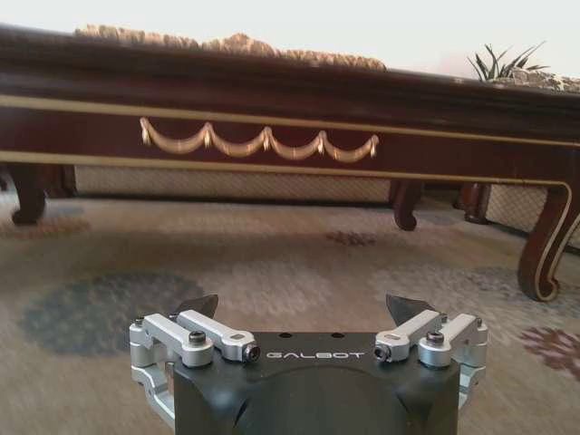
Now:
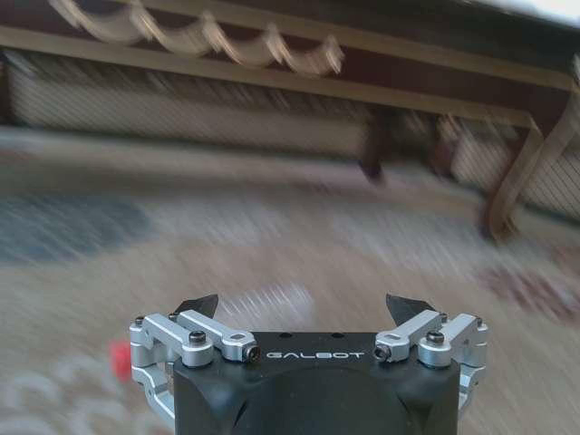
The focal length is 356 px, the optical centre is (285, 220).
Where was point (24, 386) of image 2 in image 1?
out of view
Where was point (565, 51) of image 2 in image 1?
out of view
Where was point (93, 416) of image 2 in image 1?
out of view
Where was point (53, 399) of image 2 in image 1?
out of view
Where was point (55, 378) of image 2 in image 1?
out of view
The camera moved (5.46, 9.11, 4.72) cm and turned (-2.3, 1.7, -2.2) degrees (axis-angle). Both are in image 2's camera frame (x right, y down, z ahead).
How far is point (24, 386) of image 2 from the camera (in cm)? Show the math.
In image 1: out of view, so can't triangulate
Depth by eye ≈ 37.0 cm
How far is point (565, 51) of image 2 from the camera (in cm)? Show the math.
In image 1: out of view, so can't triangulate
Depth by eye ≈ 79.6 cm
